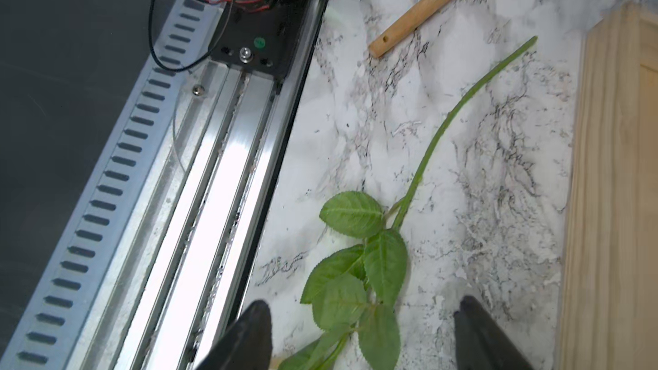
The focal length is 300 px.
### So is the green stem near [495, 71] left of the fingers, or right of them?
right

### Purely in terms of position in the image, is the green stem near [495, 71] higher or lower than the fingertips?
higher

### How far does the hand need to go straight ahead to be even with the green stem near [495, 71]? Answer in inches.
10 in

